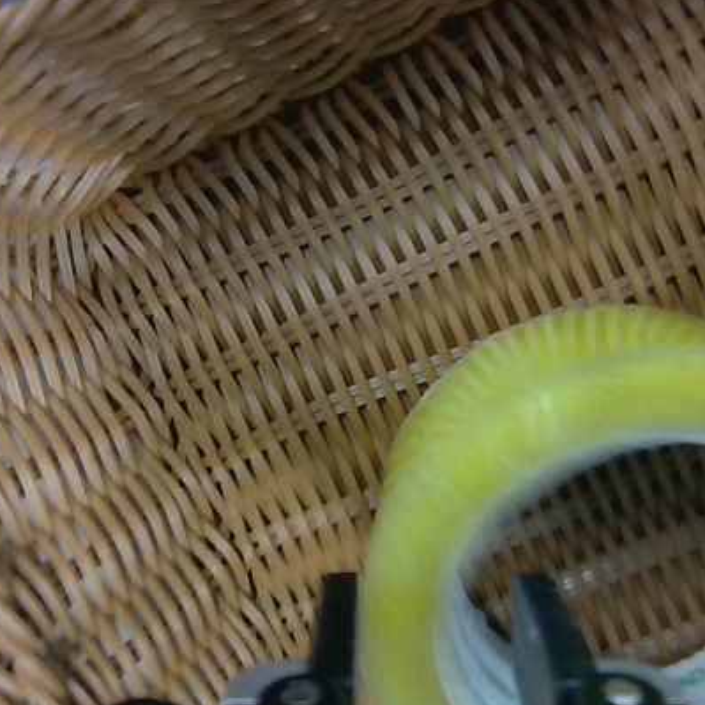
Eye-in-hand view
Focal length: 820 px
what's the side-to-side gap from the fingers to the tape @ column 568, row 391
Should be 2.4 cm to the right.

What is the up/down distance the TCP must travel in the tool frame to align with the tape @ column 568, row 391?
Roughly 4.7 cm up.

